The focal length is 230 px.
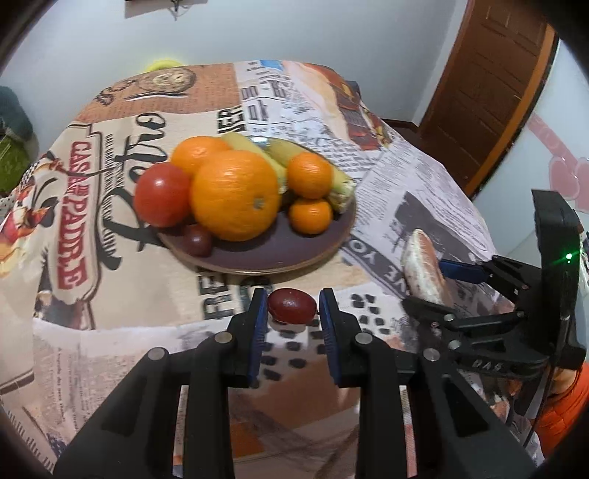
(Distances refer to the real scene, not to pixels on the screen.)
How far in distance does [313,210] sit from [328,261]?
4.3 centimetres

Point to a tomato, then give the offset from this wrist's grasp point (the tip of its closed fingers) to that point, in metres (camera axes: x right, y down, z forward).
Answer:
(162, 193), offset (-0.089, -0.064, 0.001)

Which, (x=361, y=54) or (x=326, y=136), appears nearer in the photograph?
(x=326, y=136)

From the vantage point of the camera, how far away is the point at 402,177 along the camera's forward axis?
279mm

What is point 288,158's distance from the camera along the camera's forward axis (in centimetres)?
20.9

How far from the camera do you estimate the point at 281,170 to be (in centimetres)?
19.4

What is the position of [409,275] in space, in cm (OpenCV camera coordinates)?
(10.4, 3.5, 18.6)

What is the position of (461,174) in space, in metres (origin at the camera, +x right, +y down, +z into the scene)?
(1.405, -0.534, 1.478)

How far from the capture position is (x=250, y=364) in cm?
6.8

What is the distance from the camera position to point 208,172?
0.132 metres

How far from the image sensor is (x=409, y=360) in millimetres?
68

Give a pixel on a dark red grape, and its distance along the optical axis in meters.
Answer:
[293, 306], 0.125 meters

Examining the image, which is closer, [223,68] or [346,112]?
[346,112]

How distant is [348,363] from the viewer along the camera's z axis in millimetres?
69

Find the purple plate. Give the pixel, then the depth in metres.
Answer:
(276, 258), 0.164 metres

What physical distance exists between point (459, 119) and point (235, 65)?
6.088 feet

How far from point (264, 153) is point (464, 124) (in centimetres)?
197.7

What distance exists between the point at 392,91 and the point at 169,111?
1802 mm

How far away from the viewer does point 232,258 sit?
0.156 meters

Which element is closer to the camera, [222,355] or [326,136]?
[222,355]

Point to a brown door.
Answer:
(490, 92)
